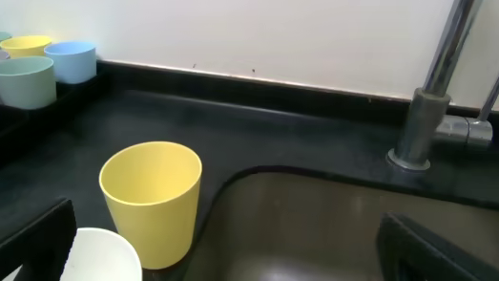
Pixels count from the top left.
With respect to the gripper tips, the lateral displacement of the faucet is 9.0 in to the right.
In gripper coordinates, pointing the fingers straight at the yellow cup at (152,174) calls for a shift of 2.7 in to the left and 4.3 in down.
